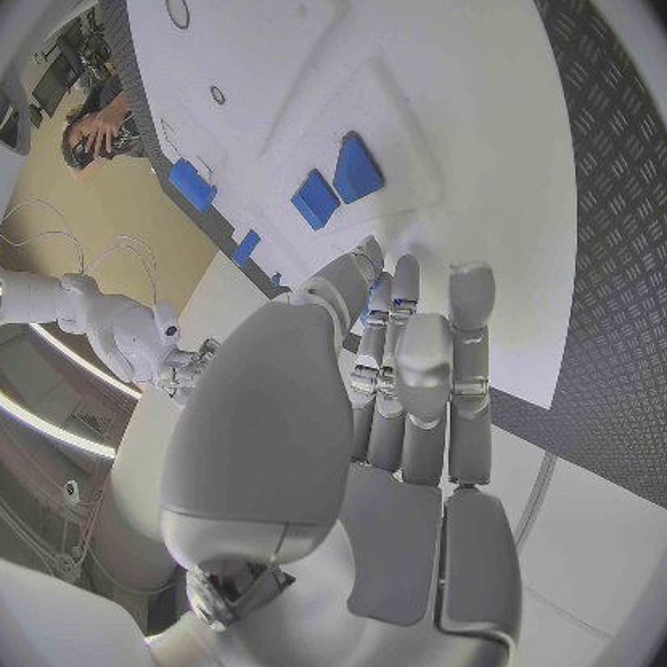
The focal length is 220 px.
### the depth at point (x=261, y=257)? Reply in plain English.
Maybe 0.336 metres.

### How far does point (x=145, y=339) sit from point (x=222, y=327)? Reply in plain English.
The distance is about 2.094 metres.

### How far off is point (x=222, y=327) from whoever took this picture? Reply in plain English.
I'd say 2.153 metres.

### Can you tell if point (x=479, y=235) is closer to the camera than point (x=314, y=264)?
Yep.

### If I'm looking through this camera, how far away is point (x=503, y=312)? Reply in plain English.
I'd say 0.115 metres.

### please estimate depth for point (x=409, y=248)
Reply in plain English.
Maybe 0.129 metres.

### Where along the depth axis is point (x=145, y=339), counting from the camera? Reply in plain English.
0.259 metres.

